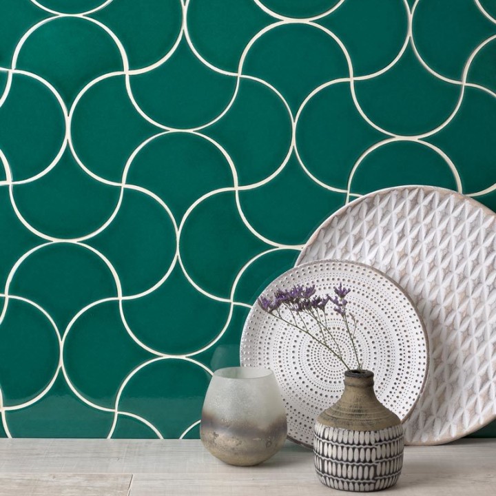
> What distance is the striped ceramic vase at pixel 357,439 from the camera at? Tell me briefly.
Somewhere near 100 centimetres.
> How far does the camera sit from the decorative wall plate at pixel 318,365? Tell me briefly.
Somewhere near 112 centimetres.
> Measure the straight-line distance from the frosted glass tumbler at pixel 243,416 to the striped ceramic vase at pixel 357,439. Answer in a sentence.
My estimate is 12 centimetres.
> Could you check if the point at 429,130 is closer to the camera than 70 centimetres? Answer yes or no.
no
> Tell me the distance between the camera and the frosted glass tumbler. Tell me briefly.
Looks like 104 centimetres.
